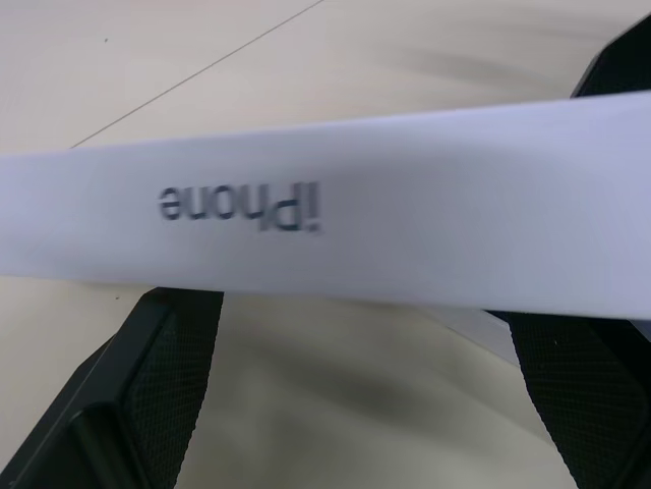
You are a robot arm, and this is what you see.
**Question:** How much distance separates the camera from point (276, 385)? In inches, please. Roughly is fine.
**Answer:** Around 5 inches

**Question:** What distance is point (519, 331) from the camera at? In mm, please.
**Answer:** Around 87 millimetres

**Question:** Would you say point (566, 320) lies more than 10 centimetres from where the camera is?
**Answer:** No

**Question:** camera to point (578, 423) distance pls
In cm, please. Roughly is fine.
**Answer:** Around 7 centimetres

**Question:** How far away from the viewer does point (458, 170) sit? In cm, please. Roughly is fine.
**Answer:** Around 5 centimetres

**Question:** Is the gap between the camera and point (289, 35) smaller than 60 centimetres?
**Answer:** Yes

